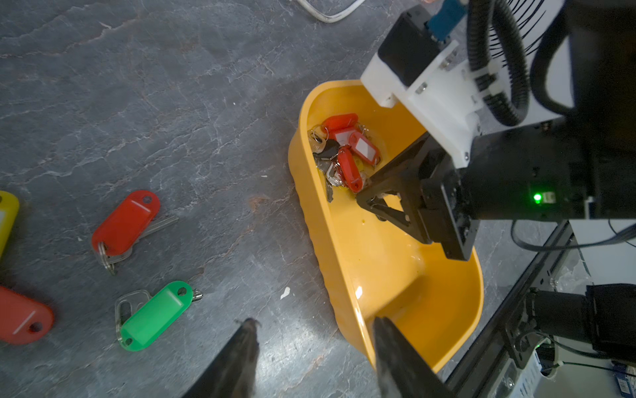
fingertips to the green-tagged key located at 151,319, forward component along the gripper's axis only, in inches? 1.6 inches forward.
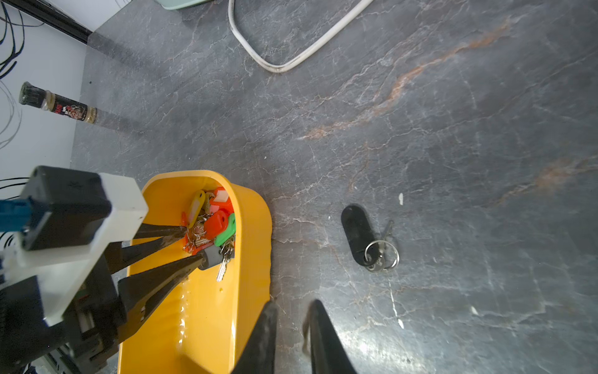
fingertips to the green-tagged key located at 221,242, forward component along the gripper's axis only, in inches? 4.7 inches forward.
